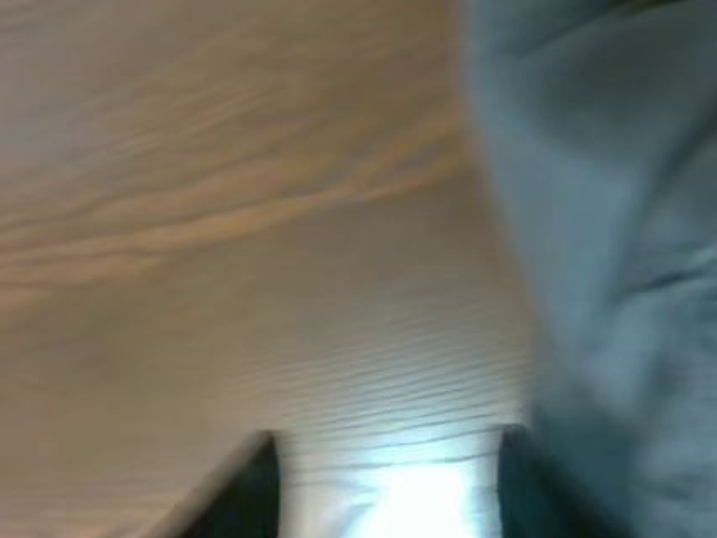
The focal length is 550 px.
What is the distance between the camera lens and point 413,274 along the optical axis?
0.327 m

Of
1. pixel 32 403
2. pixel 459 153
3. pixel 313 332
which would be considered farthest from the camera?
pixel 32 403

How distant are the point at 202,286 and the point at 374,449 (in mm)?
158

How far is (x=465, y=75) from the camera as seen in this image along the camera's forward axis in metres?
0.313

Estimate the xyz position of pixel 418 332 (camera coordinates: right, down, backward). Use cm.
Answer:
(3.6, 3.8, -32.8)

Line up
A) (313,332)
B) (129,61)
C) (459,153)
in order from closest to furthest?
(459,153)
(313,332)
(129,61)

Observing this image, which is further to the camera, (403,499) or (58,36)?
(58,36)

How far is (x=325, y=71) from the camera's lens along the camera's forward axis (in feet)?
1.123

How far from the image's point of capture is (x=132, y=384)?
401mm

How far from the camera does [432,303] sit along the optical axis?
32.4 cm

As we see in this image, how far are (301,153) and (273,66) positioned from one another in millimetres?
60

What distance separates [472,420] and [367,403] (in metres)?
0.065

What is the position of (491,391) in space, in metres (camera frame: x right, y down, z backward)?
(0.077, 0.071, -0.314)

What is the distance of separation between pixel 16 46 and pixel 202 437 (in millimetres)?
327

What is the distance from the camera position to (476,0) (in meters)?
0.309

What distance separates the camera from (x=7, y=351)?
1.450 ft

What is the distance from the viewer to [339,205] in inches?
13.48

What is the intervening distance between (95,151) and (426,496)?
330 mm

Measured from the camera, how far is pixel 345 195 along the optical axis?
341 mm

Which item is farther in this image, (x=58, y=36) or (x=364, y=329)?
(x=58, y=36)

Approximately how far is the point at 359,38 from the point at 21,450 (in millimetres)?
403

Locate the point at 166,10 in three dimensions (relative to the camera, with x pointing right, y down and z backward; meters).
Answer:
(-0.131, -0.177, -0.381)

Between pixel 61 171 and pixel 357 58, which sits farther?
pixel 61 171
